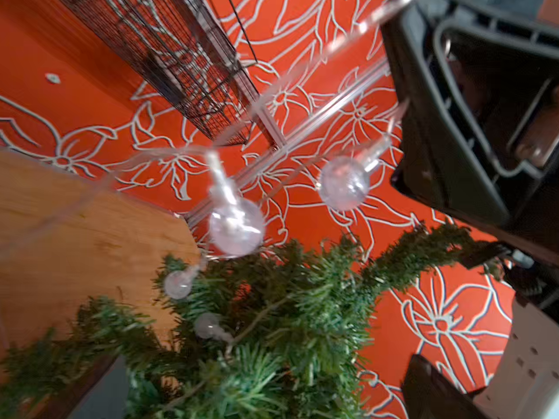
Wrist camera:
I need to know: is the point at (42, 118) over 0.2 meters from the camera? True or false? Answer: true
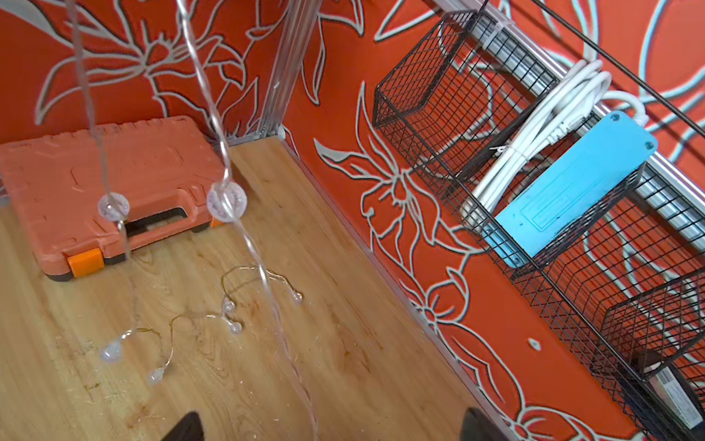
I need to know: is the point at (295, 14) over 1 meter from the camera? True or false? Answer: false
